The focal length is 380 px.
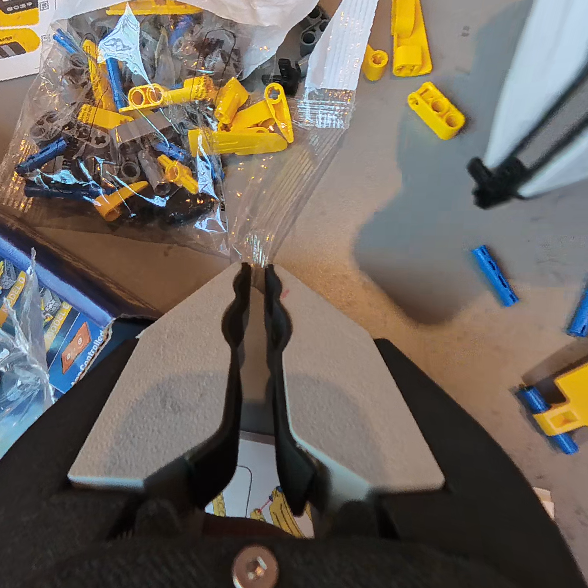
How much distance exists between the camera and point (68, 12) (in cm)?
14.9

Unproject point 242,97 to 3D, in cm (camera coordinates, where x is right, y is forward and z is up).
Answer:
(-2.2, 15.3, 7.8)

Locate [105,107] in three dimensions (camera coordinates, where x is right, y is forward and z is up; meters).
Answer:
(-0.076, 0.149, 0.074)

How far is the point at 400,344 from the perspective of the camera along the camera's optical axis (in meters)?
0.15

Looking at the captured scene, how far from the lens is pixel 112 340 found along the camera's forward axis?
0.10 metres

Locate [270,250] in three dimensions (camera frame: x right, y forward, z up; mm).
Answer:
(-10, 157, 18)

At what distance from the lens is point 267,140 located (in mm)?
154

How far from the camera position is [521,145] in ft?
0.33

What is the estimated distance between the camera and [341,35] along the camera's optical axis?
0.15m

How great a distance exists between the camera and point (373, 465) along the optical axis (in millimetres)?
68

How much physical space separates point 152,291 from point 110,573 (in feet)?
0.40

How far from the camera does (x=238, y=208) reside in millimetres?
159

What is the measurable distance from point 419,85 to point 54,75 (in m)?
0.15

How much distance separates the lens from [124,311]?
0.330ft

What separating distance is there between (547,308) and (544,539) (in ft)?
0.36
